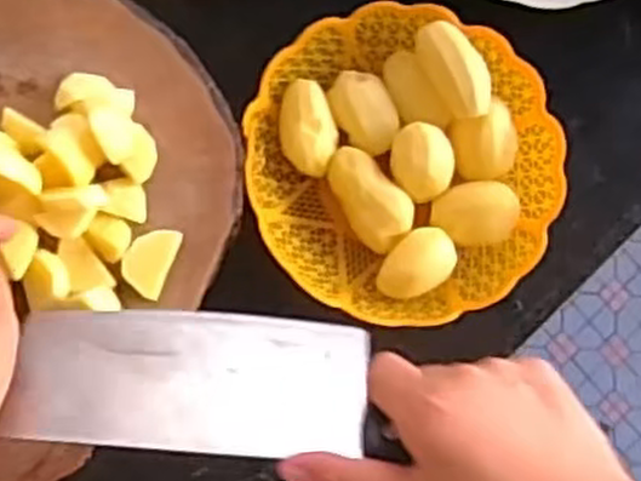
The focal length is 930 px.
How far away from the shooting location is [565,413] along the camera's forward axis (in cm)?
41.0

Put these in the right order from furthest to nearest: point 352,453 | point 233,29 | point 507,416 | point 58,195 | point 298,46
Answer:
point 233,29 > point 298,46 > point 58,195 > point 352,453 > point 507,416

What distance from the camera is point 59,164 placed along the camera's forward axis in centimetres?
53.6

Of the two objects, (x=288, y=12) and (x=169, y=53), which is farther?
(x=288, y=12)

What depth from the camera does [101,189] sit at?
21.25 inches

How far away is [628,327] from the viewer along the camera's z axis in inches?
55.81

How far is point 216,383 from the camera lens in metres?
0.471

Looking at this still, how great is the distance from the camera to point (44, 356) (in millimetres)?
474

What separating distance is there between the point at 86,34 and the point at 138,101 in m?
0.051

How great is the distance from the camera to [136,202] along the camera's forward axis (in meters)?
0.559

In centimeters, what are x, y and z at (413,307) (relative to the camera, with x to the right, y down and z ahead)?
(6.0, 4.3, 59.9)

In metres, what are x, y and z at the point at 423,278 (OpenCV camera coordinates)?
(0.066, 0.024, 0.590)

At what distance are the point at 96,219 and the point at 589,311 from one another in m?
1.030

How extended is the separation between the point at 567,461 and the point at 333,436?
0.114m

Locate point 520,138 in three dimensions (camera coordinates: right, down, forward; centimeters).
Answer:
(13.5, -6.9, 61.8)

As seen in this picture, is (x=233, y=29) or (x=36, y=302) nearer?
(x=36, y=302)

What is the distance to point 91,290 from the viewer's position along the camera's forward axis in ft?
1.780

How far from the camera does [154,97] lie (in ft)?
1.855

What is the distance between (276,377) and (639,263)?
107.8 cm

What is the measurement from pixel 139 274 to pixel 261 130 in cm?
12.4

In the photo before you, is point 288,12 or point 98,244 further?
point 288,12

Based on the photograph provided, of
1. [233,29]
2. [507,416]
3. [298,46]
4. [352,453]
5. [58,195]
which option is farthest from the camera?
[233,29]

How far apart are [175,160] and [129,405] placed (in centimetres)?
16.6
